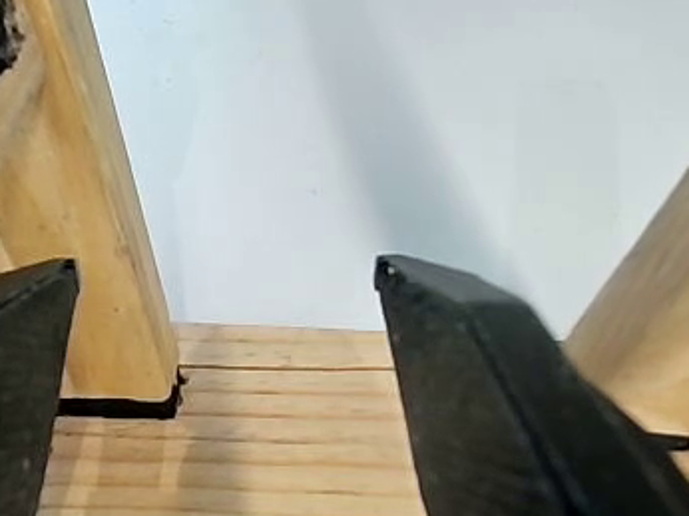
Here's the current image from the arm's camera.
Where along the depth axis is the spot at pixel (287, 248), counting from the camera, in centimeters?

22.7

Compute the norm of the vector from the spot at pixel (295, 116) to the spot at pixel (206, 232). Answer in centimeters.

8.0

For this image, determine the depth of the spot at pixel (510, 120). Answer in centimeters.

28.2

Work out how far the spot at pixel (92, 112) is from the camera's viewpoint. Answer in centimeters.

11.3

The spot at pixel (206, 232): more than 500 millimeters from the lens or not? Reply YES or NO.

NO

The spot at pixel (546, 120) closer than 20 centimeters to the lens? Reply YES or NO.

NO

